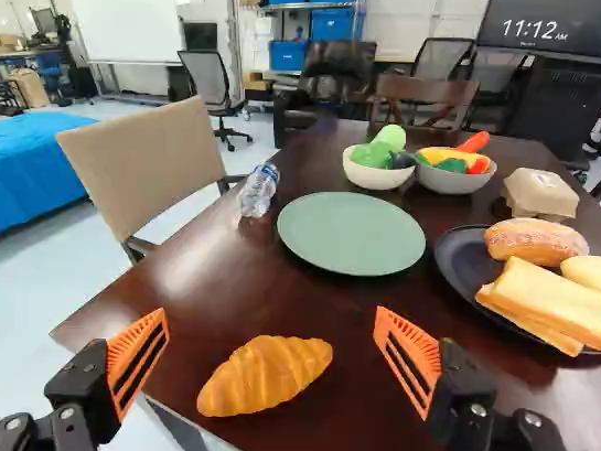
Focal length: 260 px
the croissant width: 64 mm
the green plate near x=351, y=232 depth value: 486 mm
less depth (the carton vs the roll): the roll
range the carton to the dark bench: 627 mm
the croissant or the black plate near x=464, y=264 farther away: the black plate
